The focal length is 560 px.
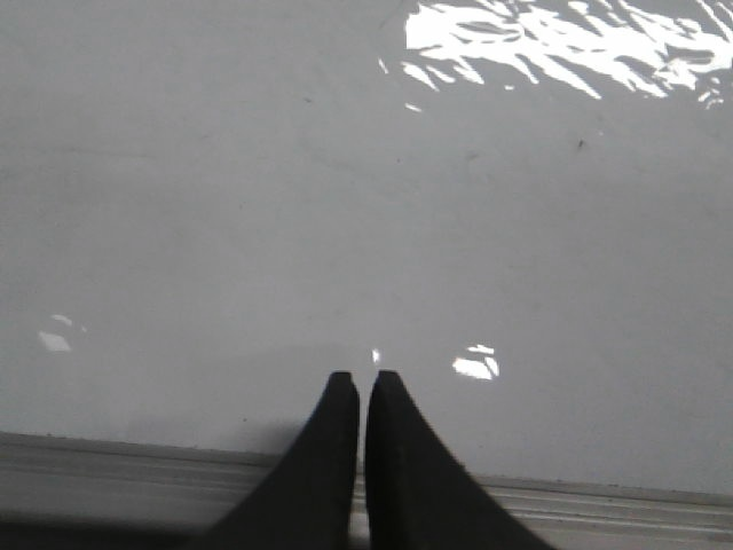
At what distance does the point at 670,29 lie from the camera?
0.166 metres

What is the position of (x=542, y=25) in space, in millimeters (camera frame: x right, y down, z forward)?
(51, -65, 164)

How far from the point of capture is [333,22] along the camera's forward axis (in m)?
0.161

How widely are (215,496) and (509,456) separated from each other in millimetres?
79

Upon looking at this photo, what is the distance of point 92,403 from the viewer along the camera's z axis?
0.492ft

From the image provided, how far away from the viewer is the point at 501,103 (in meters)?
0.162

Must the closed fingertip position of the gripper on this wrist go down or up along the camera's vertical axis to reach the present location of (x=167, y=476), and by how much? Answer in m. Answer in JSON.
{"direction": "down", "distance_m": 0.025}

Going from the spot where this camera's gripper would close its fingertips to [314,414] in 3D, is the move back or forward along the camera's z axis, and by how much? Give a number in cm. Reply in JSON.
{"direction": "back", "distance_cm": 2.3}

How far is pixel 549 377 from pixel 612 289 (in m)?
0.031

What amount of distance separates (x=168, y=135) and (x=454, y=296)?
91mm

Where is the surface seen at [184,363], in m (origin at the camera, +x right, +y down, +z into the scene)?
(-0.049, 0.030, 0.152)

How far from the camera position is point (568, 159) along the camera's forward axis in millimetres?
162

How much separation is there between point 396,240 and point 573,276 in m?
0.051

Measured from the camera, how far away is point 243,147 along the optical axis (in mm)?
158

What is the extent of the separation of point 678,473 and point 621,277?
56 mm

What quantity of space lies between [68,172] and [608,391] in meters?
0.160

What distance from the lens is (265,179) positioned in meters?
0.158

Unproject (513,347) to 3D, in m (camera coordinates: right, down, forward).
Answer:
(0.041, 0.027, 0.157)

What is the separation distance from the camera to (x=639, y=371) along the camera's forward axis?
0.521 feet

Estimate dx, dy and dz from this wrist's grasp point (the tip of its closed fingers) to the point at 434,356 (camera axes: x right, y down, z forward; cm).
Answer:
(1.9, -0.4, 4.0)

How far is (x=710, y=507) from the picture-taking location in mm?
157

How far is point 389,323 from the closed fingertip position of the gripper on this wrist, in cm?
4.3
